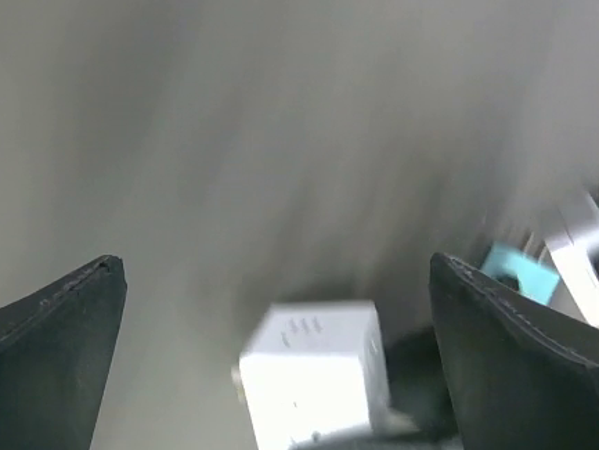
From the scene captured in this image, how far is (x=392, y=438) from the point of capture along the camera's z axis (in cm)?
24.3

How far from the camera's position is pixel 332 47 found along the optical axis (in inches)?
12.18

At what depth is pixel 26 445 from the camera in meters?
0.09

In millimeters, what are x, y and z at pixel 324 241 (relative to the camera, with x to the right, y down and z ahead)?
(15, 10, 329)

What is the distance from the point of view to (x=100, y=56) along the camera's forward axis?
0.917 ft

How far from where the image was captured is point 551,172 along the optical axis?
0.36 meters

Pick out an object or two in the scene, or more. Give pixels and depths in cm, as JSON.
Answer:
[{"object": "socket", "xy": [316, 380], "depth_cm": 25.2}]

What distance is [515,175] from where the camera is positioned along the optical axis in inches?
13.90

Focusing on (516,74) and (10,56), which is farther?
(516,74)

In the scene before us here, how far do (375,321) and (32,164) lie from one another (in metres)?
0.20

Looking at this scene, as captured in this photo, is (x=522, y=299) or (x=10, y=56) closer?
(x=522, y=299)

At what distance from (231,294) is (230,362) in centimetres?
4.2

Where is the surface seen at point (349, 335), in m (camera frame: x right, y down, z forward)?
(0.024, 0.053, 0.264)

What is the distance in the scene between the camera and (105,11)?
0.28 m

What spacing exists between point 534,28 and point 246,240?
0.22m

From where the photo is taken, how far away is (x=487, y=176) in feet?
1.14

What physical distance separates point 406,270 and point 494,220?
0.221ft

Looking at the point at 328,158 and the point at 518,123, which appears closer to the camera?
the point at 328,158
